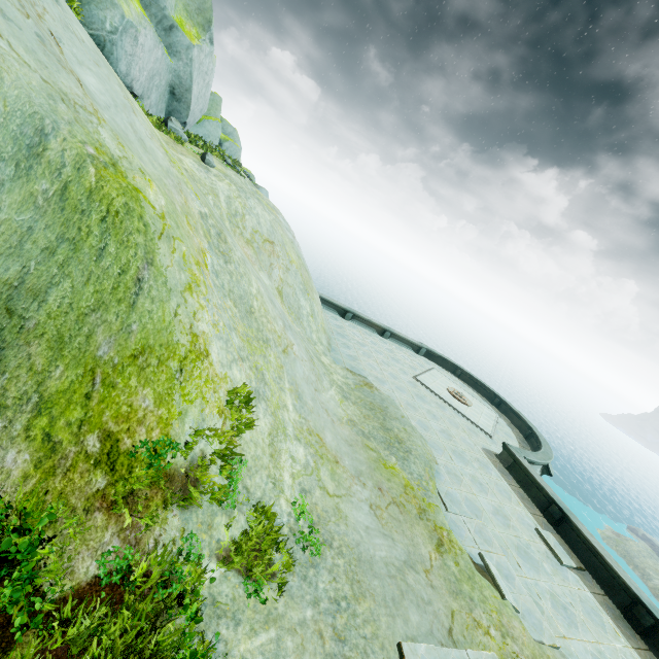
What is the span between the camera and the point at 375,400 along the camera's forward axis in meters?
14.6

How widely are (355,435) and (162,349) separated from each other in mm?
7515

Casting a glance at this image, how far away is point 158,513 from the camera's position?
4816mm

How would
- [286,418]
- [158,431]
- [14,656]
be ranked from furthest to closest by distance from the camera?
[286,418]
[158,431]
[14,656]

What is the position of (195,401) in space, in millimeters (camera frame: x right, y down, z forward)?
(-2291, 1220, 5617)

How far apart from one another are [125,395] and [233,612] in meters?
3.52

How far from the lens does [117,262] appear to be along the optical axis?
4562 millimetres

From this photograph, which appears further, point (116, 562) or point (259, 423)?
point (259, 423)

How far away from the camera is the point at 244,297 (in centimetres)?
869

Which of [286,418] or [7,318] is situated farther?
[286,418]

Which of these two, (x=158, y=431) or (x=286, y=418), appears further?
(x=286, y=418)

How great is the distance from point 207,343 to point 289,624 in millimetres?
4727

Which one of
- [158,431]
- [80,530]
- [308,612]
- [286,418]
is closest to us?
[80,530]

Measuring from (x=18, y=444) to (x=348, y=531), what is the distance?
20.4 ft

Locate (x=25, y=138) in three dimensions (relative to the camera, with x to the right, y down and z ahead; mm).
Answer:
(-3575, -2244, 3871)

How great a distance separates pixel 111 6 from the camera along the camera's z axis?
10.7 m

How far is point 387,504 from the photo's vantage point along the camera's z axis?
8.88 m

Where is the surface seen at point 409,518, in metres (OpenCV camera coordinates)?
(2.14, 5.06, 8.83)

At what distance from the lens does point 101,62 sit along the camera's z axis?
6.25 meters

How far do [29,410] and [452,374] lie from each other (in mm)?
28260

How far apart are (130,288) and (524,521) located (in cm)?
1575

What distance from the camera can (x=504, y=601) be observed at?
8070 mm

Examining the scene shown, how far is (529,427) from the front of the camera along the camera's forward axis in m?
22.9
